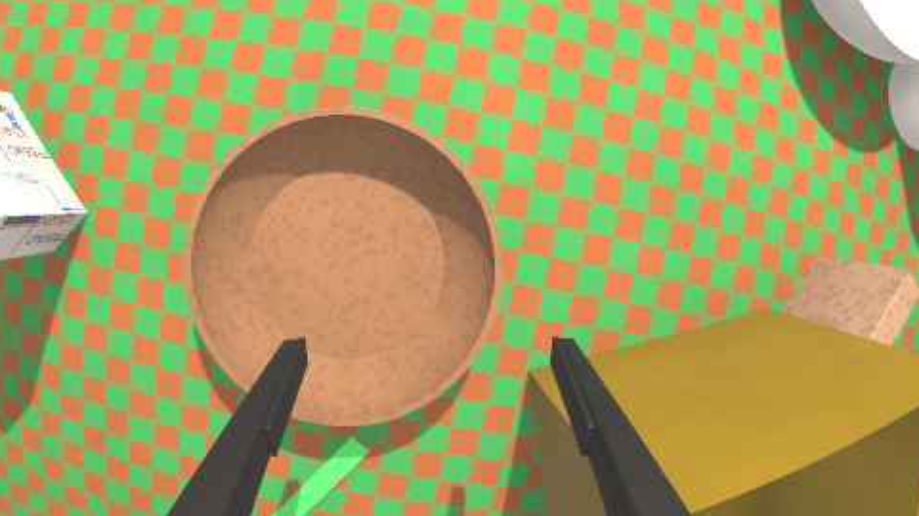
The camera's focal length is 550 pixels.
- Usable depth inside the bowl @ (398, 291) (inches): 1.0 in
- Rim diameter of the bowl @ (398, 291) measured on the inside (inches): 4.4 in
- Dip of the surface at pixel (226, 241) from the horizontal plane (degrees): 50 degrees
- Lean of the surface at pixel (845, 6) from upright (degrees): 9 degrees
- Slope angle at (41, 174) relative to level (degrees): 90 degrees
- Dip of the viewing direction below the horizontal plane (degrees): 82 degrees
